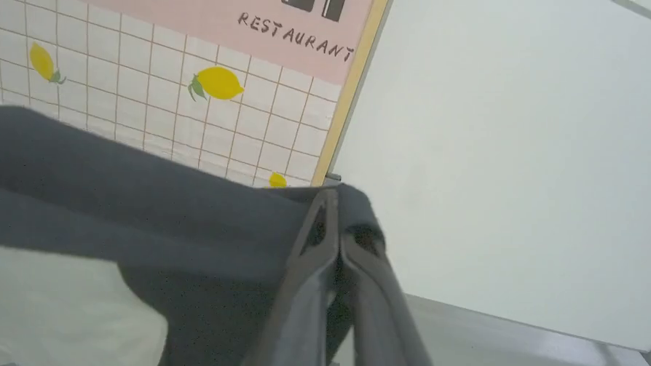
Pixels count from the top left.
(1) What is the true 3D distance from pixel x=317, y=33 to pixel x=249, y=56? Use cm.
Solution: ~11.0 cm.
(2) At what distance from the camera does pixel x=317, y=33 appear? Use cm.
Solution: ~52.1 cm.
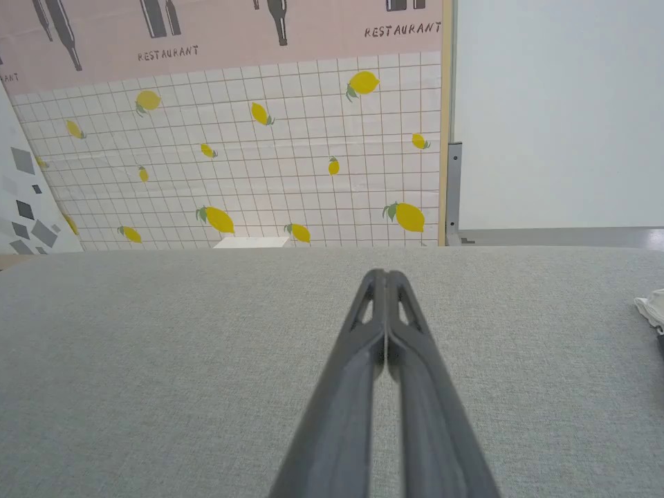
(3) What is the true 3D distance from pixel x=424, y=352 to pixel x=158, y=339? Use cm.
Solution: ~33.9 cm.
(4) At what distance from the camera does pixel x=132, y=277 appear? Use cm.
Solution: ~48.5 cm.
